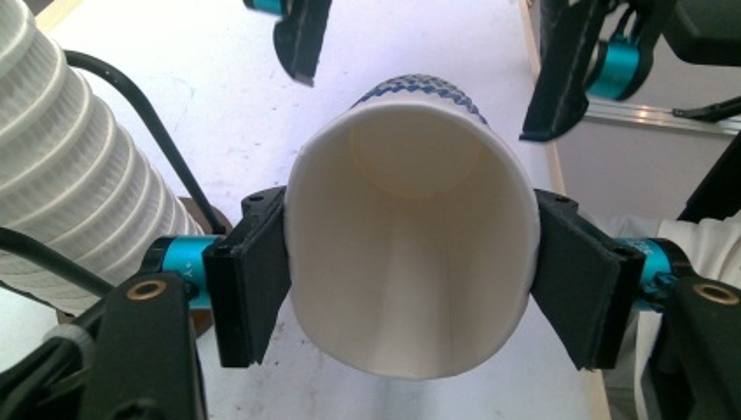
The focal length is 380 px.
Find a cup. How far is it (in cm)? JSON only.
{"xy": [413, 224], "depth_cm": 16.5}
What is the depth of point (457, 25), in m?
0.391
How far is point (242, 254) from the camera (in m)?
0.072
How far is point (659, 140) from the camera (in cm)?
104.9
